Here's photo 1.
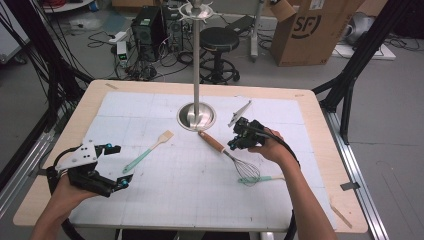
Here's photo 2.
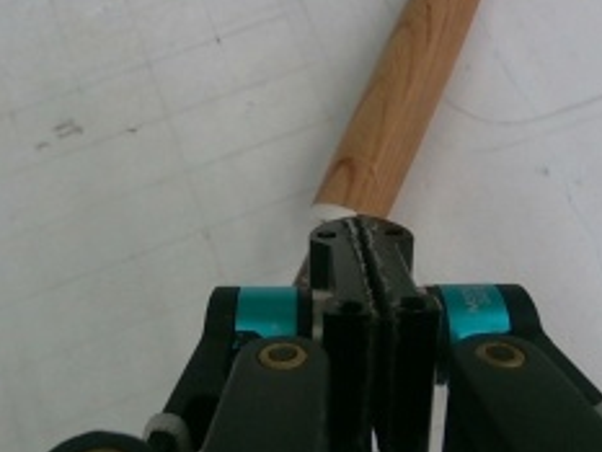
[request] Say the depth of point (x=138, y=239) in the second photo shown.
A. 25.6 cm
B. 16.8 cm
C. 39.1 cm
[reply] B. 16.8 cm
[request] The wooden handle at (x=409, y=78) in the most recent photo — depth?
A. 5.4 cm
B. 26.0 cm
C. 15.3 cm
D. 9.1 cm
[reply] C. 15.3 cm
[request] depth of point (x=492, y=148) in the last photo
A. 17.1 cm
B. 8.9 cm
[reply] A. 17.1 cm
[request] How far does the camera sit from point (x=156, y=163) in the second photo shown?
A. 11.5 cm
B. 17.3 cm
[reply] B. 17.3 cm
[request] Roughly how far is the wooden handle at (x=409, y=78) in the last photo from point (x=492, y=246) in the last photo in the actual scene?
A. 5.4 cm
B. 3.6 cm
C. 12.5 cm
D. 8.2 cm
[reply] A. 5.4 cm
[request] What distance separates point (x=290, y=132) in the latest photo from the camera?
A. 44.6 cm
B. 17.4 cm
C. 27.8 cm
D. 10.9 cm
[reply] B. 17.4 cm
